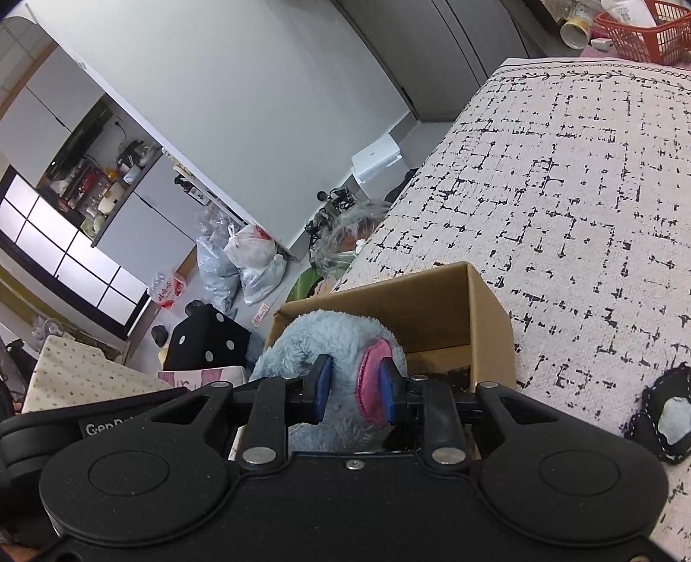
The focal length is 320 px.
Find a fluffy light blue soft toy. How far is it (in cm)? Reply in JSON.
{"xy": [356, 342], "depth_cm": 13.5}
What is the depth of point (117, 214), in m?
1.718
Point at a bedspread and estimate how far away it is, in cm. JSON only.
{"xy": [557, 184], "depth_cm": 24.6}
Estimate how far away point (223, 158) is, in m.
1.016
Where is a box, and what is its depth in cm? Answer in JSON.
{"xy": [447, 320], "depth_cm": 20.3}
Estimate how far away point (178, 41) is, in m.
0.746
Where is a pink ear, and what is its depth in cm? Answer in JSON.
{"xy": [368, 393], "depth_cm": 12.6}
